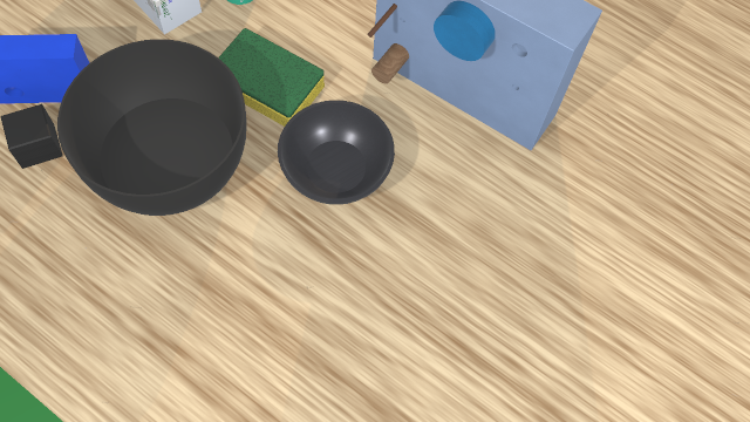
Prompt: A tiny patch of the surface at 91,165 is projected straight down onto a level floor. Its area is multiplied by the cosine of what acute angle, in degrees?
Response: 65°

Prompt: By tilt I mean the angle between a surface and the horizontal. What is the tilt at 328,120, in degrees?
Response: 56°

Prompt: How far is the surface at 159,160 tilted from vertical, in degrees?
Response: 90°

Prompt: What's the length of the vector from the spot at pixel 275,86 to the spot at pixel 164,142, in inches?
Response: 4 in

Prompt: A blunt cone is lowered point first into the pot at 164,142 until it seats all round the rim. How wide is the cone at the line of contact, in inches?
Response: 6 in

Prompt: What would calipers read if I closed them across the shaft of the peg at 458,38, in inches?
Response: 2 in

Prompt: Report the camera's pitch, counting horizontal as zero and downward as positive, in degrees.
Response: 64°

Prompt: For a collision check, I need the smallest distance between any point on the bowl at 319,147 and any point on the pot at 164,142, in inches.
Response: 1 in

